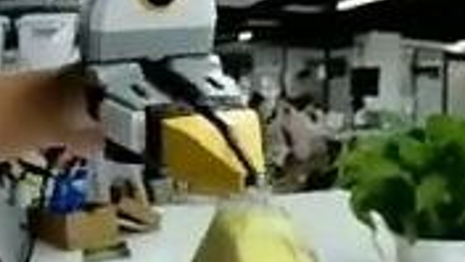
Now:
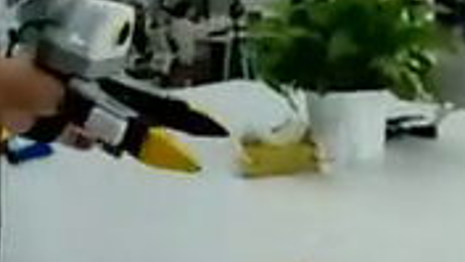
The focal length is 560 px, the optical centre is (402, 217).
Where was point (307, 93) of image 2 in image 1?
[395, 237]
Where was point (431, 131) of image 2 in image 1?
out of view
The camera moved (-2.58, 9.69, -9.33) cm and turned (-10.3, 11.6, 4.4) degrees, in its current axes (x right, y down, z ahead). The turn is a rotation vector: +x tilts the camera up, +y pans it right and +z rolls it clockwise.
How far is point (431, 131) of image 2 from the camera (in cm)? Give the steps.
In image 1: out of view, so can't triangulate
Depth ~ 115.6 cm
